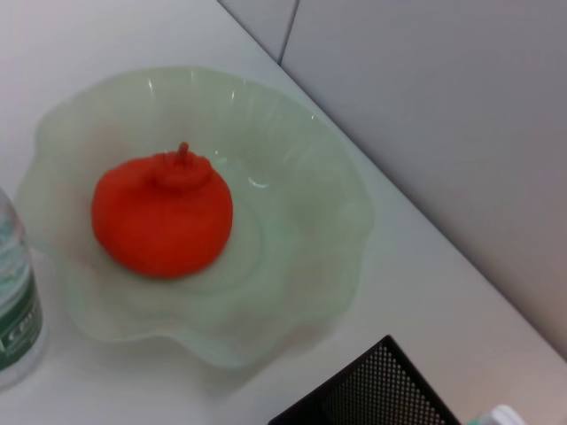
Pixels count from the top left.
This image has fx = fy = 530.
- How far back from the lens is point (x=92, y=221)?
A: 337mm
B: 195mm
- A: 337mm
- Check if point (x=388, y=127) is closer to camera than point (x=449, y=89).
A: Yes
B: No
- B: No
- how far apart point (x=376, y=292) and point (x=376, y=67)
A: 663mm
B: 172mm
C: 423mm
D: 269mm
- B: 172mm
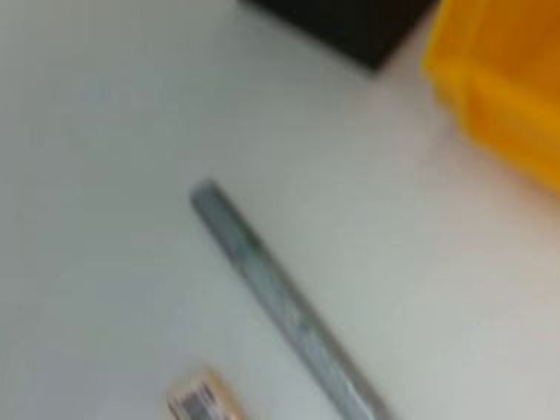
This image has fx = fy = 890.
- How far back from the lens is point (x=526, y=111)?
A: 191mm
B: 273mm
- B: 273mm
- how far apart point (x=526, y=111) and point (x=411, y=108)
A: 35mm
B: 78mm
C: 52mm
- B: 78mm
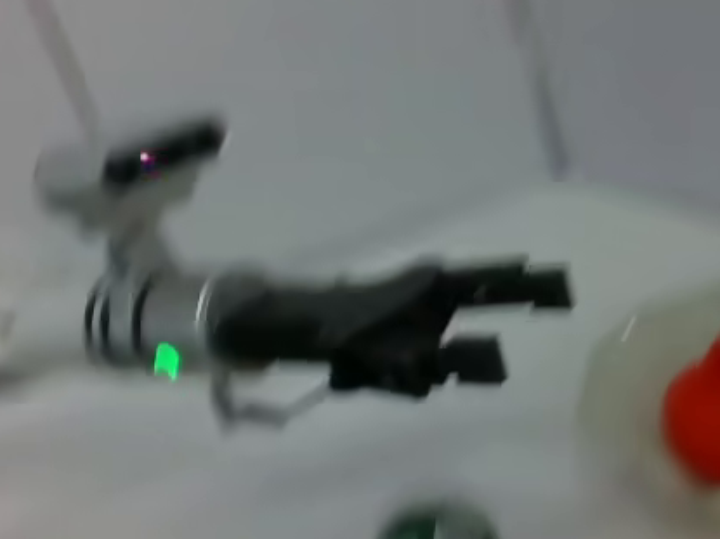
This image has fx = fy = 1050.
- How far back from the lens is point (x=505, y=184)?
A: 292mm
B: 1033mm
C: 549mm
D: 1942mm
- B: 1033mm
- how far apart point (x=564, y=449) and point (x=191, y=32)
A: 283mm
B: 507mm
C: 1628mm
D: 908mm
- B: 507mm
